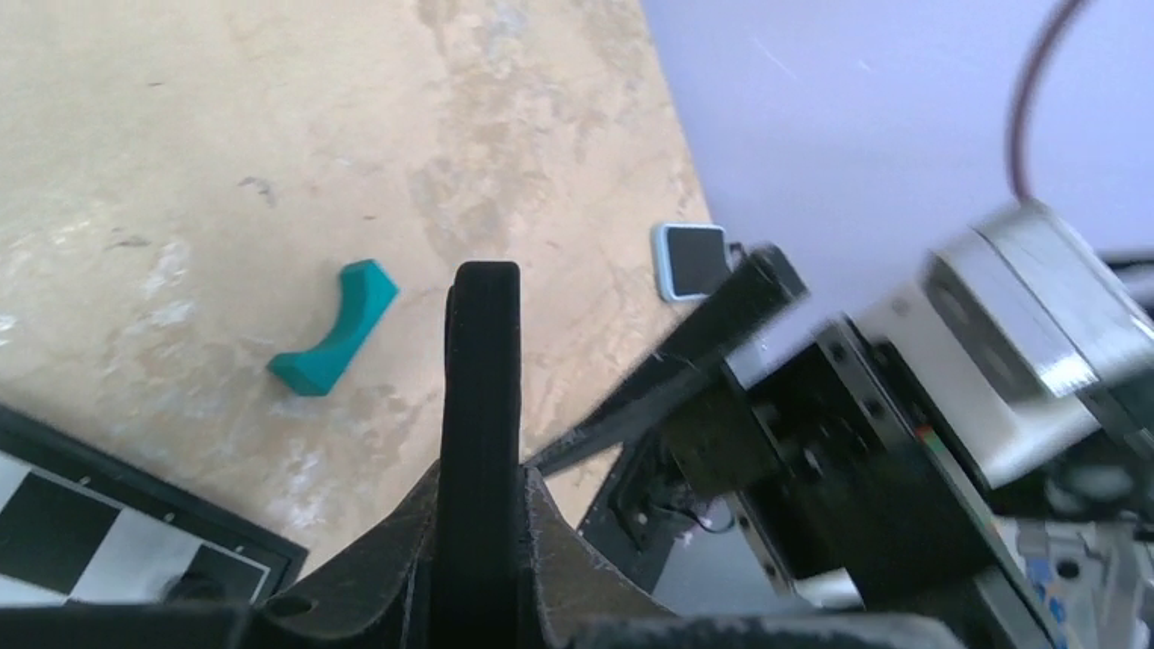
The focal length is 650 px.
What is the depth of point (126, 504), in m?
0.253
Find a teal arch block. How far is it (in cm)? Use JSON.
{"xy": [310, 369], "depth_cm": 31.6}
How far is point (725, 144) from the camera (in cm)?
70.8
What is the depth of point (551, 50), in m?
0.518
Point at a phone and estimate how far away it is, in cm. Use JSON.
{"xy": [693, 256], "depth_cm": 67.4}
